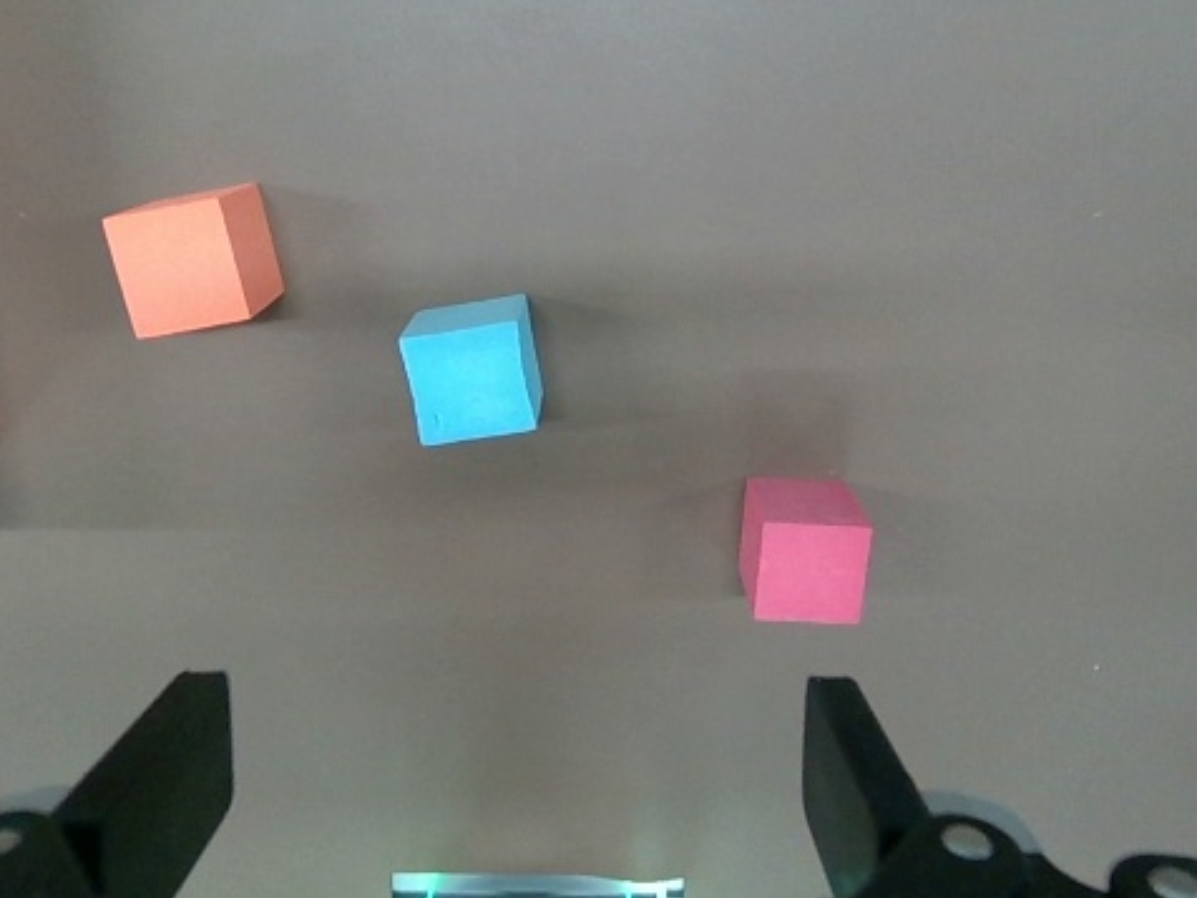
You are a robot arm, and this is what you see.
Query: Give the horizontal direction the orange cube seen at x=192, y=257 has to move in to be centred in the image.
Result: right
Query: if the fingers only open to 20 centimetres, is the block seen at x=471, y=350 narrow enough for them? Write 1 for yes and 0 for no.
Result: 1
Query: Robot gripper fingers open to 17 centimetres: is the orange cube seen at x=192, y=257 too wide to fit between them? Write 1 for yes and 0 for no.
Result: 0
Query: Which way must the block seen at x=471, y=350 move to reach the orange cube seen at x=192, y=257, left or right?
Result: left
